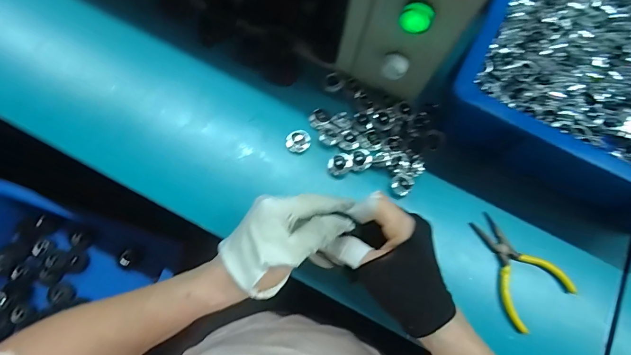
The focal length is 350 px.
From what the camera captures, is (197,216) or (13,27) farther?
(13,27)

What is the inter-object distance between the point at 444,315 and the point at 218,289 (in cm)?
18.7

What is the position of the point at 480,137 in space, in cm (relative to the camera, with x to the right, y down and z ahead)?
(19.8, -4.8, 42.5)

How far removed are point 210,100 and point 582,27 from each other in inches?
18.82

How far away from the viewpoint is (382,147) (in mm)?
414

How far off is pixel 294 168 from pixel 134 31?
10.71 inches

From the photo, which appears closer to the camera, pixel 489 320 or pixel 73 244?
pixel 489 320

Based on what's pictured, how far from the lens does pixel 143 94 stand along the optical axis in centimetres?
43.5

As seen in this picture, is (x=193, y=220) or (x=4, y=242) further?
(x=4, y=242)

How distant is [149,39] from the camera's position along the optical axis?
45.0 cm

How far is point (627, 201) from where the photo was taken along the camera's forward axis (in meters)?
0.401

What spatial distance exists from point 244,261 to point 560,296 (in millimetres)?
352

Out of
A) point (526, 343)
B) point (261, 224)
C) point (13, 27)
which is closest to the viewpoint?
point (261, 224)

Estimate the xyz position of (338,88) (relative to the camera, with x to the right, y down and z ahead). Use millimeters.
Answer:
(29, -109, 433)

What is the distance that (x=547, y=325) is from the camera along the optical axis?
38.3 centimetres

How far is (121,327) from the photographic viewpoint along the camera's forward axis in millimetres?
299

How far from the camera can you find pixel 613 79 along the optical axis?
43.4cm

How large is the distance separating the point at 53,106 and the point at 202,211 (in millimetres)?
229

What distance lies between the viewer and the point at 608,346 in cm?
37.9

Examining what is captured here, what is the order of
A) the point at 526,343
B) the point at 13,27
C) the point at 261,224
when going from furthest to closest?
the point at 13,27
the point at 526,343
the point at 261,224

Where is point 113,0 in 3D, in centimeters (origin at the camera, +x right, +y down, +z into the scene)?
(-25.5, -22.4, 44.8)

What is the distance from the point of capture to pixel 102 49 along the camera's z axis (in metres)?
0.444

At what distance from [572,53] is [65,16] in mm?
628
